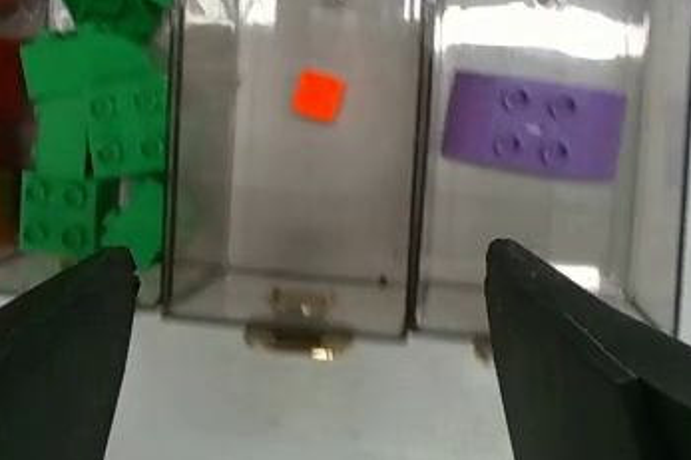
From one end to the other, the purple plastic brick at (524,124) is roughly 0.059m.
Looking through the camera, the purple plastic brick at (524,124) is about 0.269m away.
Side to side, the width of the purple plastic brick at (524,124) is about 0.031m.
